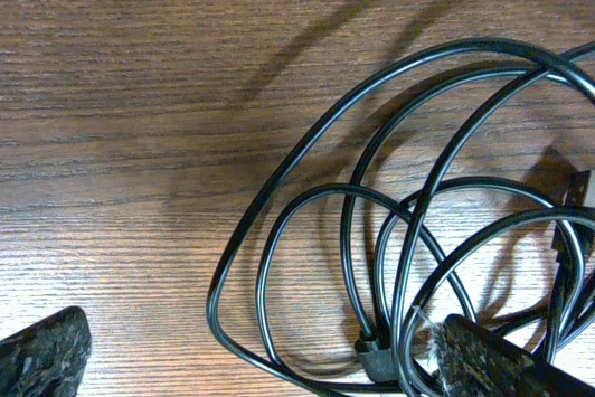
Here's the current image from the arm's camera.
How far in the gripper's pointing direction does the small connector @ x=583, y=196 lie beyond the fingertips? 4.1 cm
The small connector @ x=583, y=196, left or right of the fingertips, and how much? right 10.7 cm
